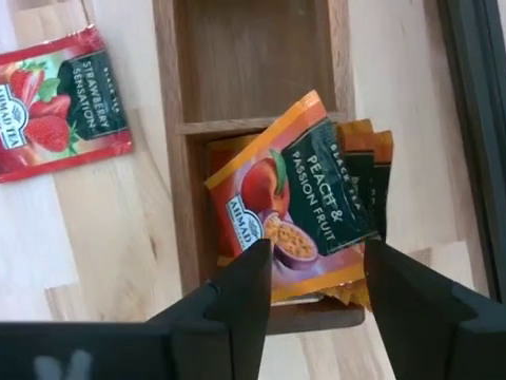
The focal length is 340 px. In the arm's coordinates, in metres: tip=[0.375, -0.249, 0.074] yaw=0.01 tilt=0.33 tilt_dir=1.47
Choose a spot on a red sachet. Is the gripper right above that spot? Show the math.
Red sachet: pixel (47, 100)
Where the gripper would land: (313, 244)
Error right in the image ≈ -0.129 m
Error up in the image ≈ 0.063 m
Image right, in the arm's axes = (cos(yaw), sin(yaw)) = (cos(0.01), sin(0.01)) = (1.000, 0.010)
Image up, in the arm's axes = (-sin(yaw), cos(yaw)) = (-0.010, 1.000)
Move = error right × image right + error up × image up = -0.129 × (1.000, 0.010) + 0.063 × (-0.010, 1.000) = (-0.130, 0.062) m
Goal = tip + move = (0.375, -0.249) + (-0.130, 0.062) = (0.245, -0.187) m
Length of the move = √((-0.130)² + 0.062²) = 0.144 m
Lined up (within 0.02 m)? 0.144 ≥ 0.02, so no
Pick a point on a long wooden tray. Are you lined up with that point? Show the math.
Long wooden tray: pixel (174, 158)
Where the gripper would land: (313, 244)
Error right in the image ≈ -0.054 m
Error up in the image ≈ 0.032 m
Image right, in the arm's axes = (cos(yaw), sin(yaw)) = (cos(0.01), sin(0.01)) = (1.000, 0.010)
Image up, in the arm's axes = (-sin(yaw), cos(yaw)) = (-0.010, 1.000)
Move = error right × image right + error up × image up = -0.054 × (1.000, 0.010) + 0.032 × (-0.010, 1.000) = (-0.054, 0.031) m
Goal = tip + move = (0.375, -0.249) + (-0.054, 0.031) = (0.321, -0.218) m
Length of the move = √((-0.054)² + 0.031²) = 0.062 m
Lined up (within 0.02 m)? 0.062 ≥ 0.02, so no
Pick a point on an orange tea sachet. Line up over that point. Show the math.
Orange tea sachet: pixel (295, 201)
Where the gripper would land: (313, 244)
Error right in the image ≈ -0.006 m
Error up in the image ≈ 0.015 m
Image right, in the arm's axes = (cos(yaw), sin(yaw)) = (cos(0.01), sin(0.01)) = (1.000, 0.010)
Image up, in the arm's axes = (-sin(yaw), cos(yaw)) = (-0.010, 1.000)
Move = error right × image right + error up × image up = -0.006 × (1.000, 0.010) + 0.015 × (-0.010, 1.000) = (-0.006, 0.015) m
Goal = tip + move = (0.375, -0.249) + (-0.006, 0.015) = (0.369, -0.234) m
Length of the move = √((-0.006)² + 0.015²) = 0.016 m
Already lined up (within 0.02 m)? 0.016 < 0.02, so yes
